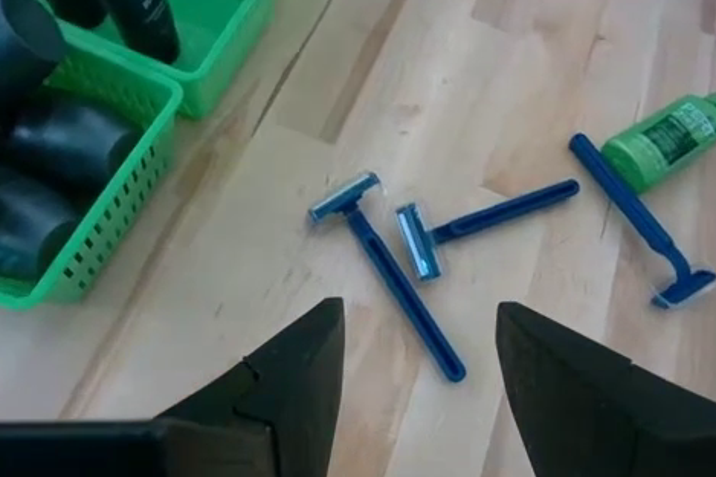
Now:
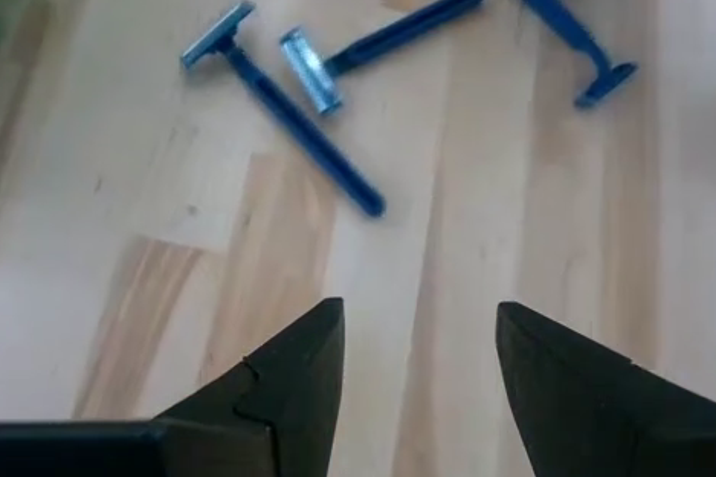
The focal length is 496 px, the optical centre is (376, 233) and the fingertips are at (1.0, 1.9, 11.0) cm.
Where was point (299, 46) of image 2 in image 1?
[411, 217]
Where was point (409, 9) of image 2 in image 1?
[510, 195]
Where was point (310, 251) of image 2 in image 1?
[390, 403]
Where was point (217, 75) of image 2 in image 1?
[336, 230]
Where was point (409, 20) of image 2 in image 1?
[509, 205]
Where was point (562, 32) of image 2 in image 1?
[645, 234]
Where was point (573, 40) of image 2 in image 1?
[654, 242]
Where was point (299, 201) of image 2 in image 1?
[388, 354]
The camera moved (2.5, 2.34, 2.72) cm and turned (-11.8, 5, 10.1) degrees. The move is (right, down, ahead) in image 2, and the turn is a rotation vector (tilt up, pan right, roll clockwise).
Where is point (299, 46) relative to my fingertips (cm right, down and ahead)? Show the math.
Match in image 1: (411, 217)
Lens distortion: small
Corrected for the turn = (411, 217) rotated by (11.8, -5, -10.1) degrees = (355, 111)
Parallax in y = 111 - 46 = 65 px
Pixels from centre = 111 - 233 = -122 px
Depth = (focal length × move down - pixels from centre × move ahead) / parallax = (496 × 2.34 - (-122) × 2.72) / 65 = (1160.64 - (-331.84)) / 65 = 1492.48 / 65 = 23.0 cm
Right of the camera = (x - centre x) × depth / focal length = (299 - 376) × 23.0 / 496 = -3.6 cm
Down from the camera = (y - centre y) × depth / focal length = (46 - 233) × 23.0 / 496 = -8.7 cm
From the fingertips = (right, down, depth) - fingertips = (-3.6, -8.7, 23.0) - (1.0, 1.9, 11.0) = (-4.6, -10.6, 12.0) cm
If I closed now, would that point be between the fingertips? no
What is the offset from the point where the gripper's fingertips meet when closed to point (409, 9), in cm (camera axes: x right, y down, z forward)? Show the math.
Match in image 1: (510, 195)
Lens distortion: small
Corrected for the turn = (510, 195) rotated by (11.8, -5, -10.1) degrees = (451, 71)
Parallax in y = 71 - 9 = 62 px
Pixels from centre = 71 - 233 = -162 px
Depth = (focal length × move down - pixels from centre × move ahead) / parallax = (496 × 2.34 - (-162) × 2.72) / 62 = (1160.64 - (-440.64)) / 62 = 1601.28 / 62 = 25.8 cm
Right of the camera = (x - centre x) × depth / focal length = (409 - 376) × 25.8 / 496 = 1.7 cm
Down from the camera = (y - centre y) × depth / focal length = (9 - 233) × 25.8 / 496 = -11.7 cm
From the fingertips = (right, down, depth) - fingertips = (1.7, -11.7, 25.8) - (1.0, 1.9, 11.0) = (0.7, -13.6, 14.8) cm
If I closed now, would that point be between the fingertips? no
